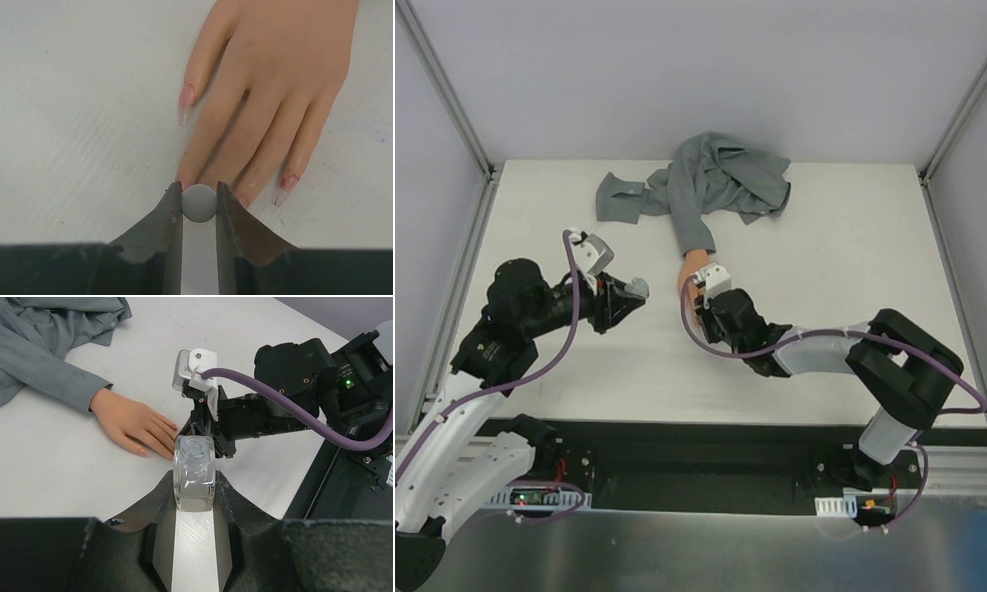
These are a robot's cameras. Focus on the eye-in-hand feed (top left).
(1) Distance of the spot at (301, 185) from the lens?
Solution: 7.1 inches
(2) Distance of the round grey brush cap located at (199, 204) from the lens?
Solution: 4.9 inches
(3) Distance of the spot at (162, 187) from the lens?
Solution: 7.2 inches
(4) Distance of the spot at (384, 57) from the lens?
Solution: 7.6 inches
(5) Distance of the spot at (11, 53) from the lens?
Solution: 8.1 inches
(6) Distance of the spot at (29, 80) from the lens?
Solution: 7.9 inches
